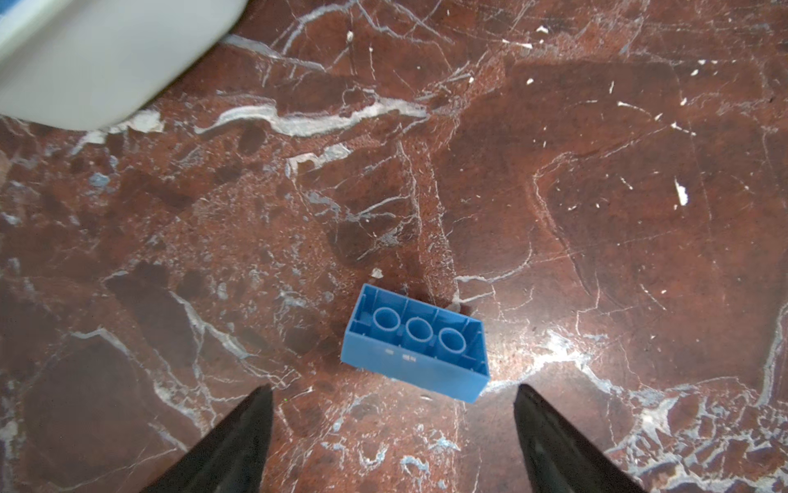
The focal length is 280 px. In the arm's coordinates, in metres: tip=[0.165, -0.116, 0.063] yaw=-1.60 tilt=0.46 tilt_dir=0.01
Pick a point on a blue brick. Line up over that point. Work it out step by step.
Blue brick: pixel (411, 341)
Where the gripper would land: (391, 369)
Gap right in the image ≈ 0.009 m
Gap up in the image ≈ 0.010 m
Image right, in the arm's axes = (cos(yaw), sin(yaw)) = (cos(-1.60), sin(-1.60)) = (-0.029, -1.000)
Image up, in the arm's axes = (-sin(yaw), cos(yaw)) = (1.000, -0.029)
Move = gap right · image right + gap up · image up = 0.009 · (-0.029, -1.000) + 0.010 · (1.000, -0.029) = (0.010, -0.009) m
New position = tip + move = (0.165, -0.116) + (0.010, -0.009) = (0.175, -0.125) m
Length of the move = √(0.010² + (-0.009)²) = 0.013 m
Already lined up (within 0.02 m)? 0.013 < 0.02, so yes
